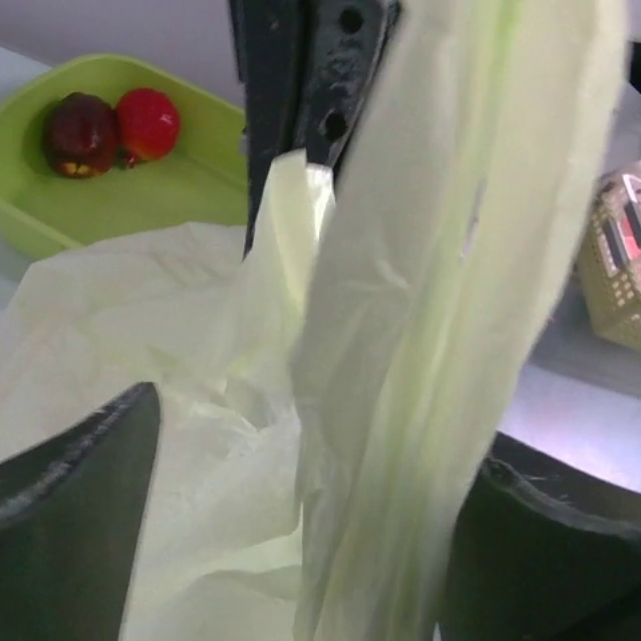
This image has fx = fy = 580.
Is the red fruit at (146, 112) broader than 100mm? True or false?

false

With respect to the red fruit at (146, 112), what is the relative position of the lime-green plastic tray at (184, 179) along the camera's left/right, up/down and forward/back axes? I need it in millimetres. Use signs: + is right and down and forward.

32, 58, 54

